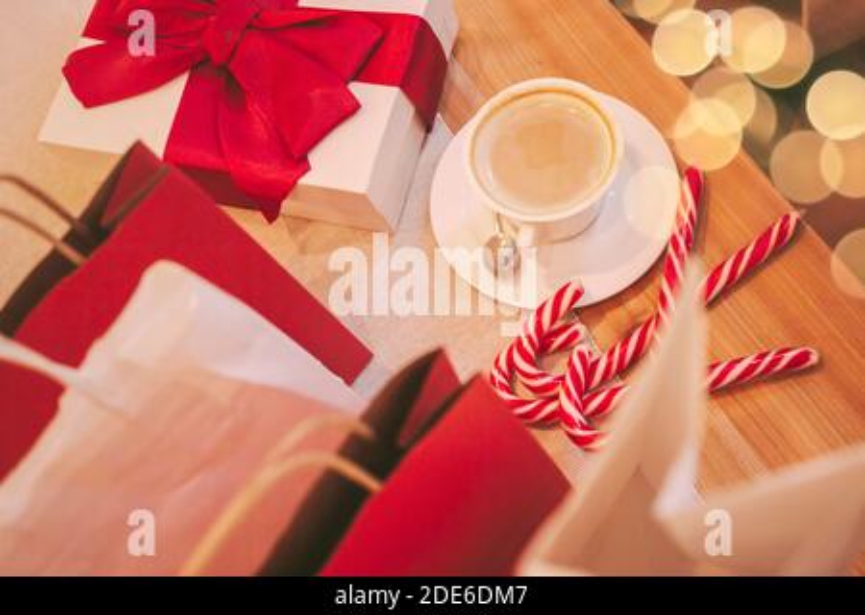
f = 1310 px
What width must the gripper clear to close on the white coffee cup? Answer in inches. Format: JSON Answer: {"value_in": 4}
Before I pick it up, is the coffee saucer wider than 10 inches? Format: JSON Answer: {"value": false}
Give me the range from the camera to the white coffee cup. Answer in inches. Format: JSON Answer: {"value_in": 33}
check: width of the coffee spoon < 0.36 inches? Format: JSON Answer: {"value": false}
